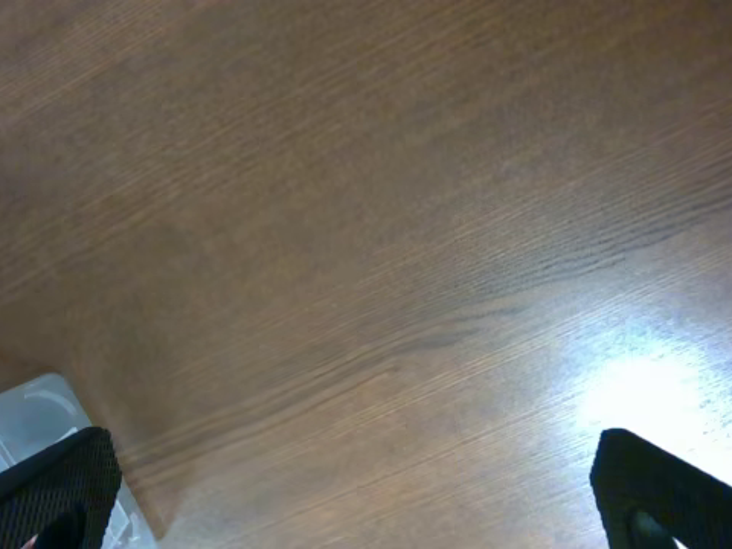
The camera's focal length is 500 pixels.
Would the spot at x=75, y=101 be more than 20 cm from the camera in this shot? yes
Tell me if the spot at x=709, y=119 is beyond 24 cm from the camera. yes
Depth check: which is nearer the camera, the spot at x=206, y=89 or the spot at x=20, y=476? Going with the spot at x=20, y=476.
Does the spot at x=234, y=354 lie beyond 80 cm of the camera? no
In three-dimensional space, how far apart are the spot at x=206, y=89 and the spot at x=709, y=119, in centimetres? 33.2 cm or so.
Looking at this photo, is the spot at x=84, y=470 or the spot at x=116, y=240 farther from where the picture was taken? The spot at x=116, y=240, I'd say.
